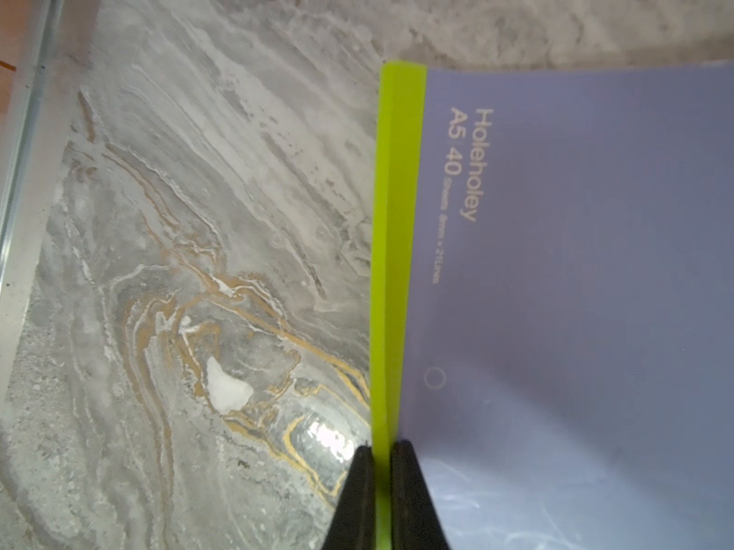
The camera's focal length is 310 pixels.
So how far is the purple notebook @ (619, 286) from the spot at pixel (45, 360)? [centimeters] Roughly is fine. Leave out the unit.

22

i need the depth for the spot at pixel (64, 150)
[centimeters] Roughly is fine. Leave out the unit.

12

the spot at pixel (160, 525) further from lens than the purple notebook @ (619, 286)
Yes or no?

yes

